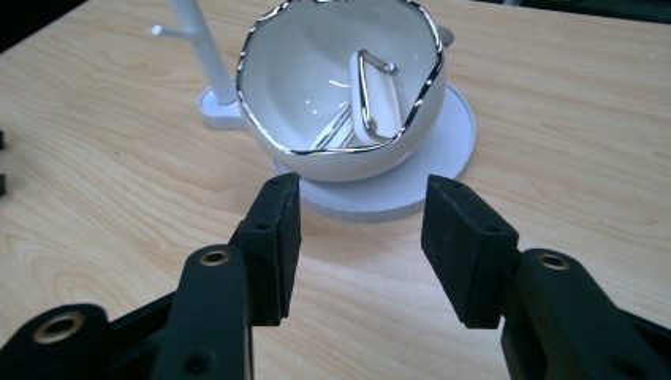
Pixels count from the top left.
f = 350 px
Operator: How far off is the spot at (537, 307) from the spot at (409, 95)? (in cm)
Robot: roughly 21.1 cm
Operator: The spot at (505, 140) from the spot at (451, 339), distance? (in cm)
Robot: Straight line: 16.3 cm.
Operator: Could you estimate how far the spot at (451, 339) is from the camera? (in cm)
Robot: Estimated at 19.7 cm.
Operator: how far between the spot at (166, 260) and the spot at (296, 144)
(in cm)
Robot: About 12.9 cm.
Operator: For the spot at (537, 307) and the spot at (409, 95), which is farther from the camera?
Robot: It would be the spot at (409, 95).
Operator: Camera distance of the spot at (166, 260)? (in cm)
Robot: 25.4 cm, roughly.
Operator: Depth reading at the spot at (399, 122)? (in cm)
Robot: It's about 24.1 cm away.
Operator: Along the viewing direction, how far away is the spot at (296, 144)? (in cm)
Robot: It's roughly 24.9 cm from the lens.
